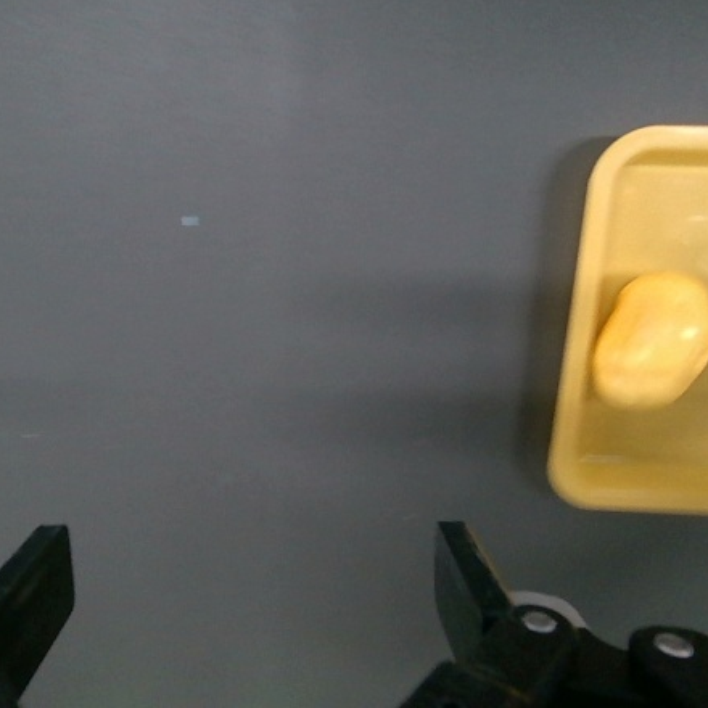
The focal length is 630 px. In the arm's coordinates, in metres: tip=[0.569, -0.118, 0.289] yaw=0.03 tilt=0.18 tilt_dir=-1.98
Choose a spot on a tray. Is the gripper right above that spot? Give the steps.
Tray: pixel (676, 420)
Going straight down, the gripper lands at: (310, 314)
Error right in the image ≈ 0.267 m
Error up in the image ≈ -0.080 m
Image right, in the arm's axes = (cos(yaw), sin(yaw)) = (cos(0.03), sin(0.03)) = (1.000, 0.030)
Image up, in the arm's axes = (-sin(yaw), cos(yaw)) = (-0.030, 1.000)
Move = error right × image right + error up × image up = 0.267 × (1.000, 0.030) + (-0.080) × (-0.030, 1.000) = (0.269, -0.072) m
New position = tip + move = (0.569, -0.118) + (0.269, -0.072) = (0.838, -0.190) m
Distance to move = √(0.269² + (-0.072)²) = 0.278 m
Lined up (within 0.02 m)? 0.278 ≥ 0.02, so no
